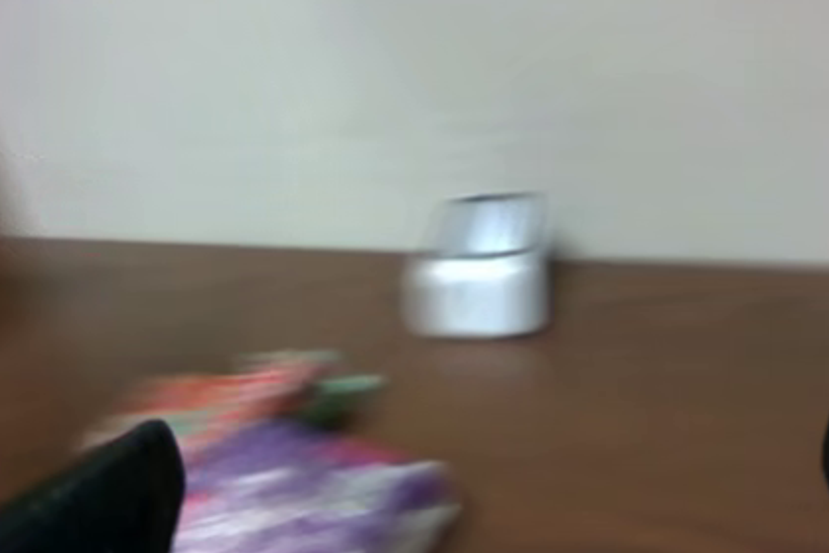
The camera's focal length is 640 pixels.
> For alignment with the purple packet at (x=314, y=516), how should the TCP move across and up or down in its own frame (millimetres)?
left by 78mm, then down by 167mm
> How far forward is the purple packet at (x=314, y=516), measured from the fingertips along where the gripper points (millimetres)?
137mm
